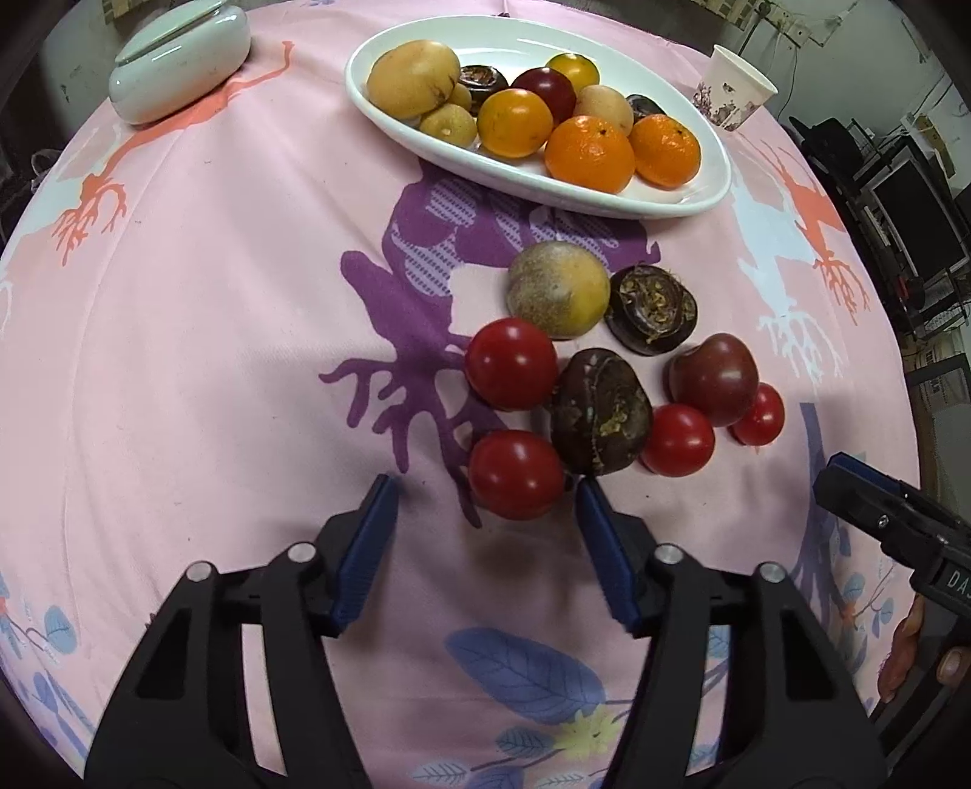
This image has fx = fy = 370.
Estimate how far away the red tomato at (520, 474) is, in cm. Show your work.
Physical span: about 2.9 cm
Edge pixels: (468, 474), (563, 474)
Span in the image = 563 - 468 = 95 px
Depth = focal length * physical span / span in the image = 370 * 2.9 / 95 = 11.3 cm
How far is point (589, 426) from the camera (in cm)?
11.0
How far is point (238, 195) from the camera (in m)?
0.140
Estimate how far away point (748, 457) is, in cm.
15.0
